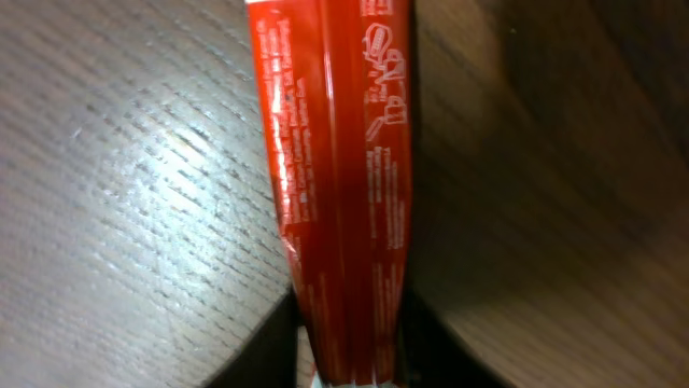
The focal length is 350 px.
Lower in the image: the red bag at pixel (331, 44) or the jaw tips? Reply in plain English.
In the image, the jaw tips appear lower than the red bag at pixel (331, 44).
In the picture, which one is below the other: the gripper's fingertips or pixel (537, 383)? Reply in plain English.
In the picture, pixel (537, 383) is below the gripper's fingertips.
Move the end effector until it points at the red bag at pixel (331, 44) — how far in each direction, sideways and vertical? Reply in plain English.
I'd say 0.1 inches left and 2.7 inches up.
